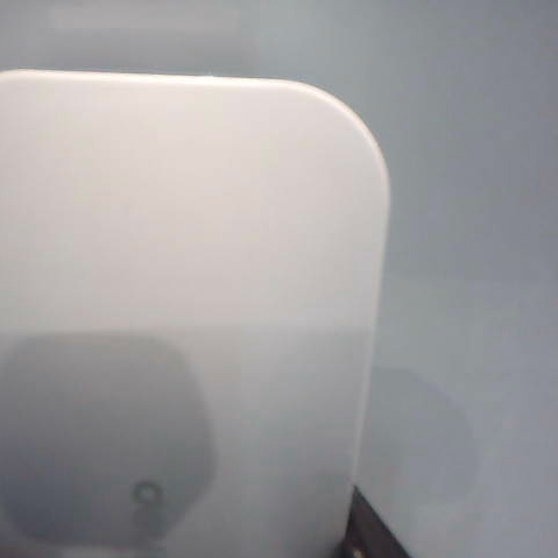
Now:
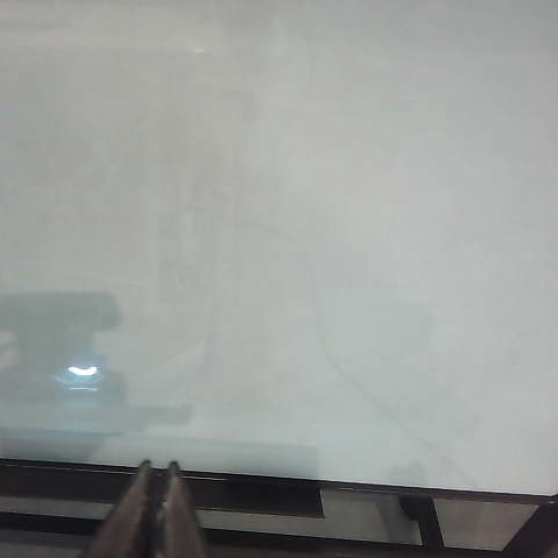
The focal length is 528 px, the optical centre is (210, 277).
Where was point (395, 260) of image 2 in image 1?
out of view
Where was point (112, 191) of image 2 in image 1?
out of view
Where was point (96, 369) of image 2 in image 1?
out of view
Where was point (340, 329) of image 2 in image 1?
out of view
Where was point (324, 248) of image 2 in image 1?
out of view
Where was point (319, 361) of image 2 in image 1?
out of view
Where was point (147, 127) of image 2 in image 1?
out of view
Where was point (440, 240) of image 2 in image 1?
out of view
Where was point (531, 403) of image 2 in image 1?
out of view
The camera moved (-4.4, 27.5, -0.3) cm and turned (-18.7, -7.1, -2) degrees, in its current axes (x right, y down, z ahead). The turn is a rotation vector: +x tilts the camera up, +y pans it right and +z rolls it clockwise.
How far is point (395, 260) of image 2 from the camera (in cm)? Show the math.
In image 1: out of view, so can't triangulate
Depth: about 33.7 cm
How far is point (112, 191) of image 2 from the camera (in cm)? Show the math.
In image 1: out of view, so can't triangulate
Depth: about 31.1 cm
